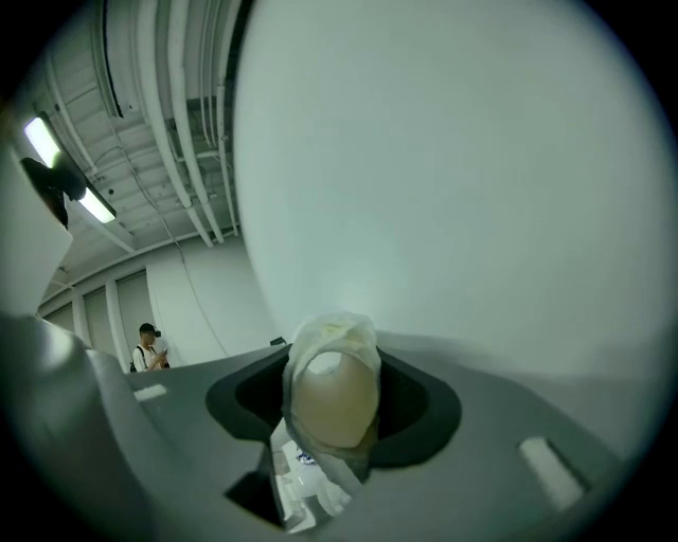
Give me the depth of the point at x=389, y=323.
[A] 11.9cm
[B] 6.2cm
A

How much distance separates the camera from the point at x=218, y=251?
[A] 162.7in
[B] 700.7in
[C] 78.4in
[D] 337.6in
C

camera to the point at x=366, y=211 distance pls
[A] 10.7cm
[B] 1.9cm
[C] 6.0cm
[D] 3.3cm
A

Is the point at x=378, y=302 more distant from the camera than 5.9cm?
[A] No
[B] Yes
B

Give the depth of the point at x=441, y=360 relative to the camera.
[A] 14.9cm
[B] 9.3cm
B

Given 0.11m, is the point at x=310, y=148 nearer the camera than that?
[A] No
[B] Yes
A

